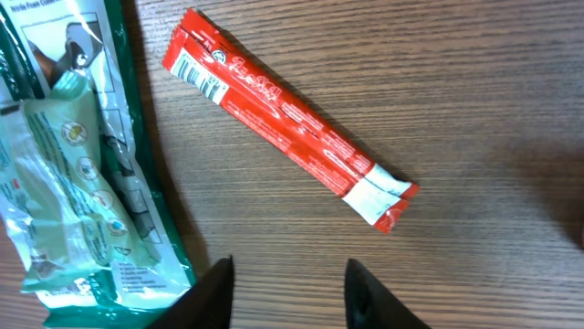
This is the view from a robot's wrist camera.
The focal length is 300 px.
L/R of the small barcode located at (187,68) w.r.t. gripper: left
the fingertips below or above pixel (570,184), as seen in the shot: below
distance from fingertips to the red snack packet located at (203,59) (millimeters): 111
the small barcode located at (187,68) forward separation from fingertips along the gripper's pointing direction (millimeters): 87
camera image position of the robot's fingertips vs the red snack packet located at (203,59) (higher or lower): lower
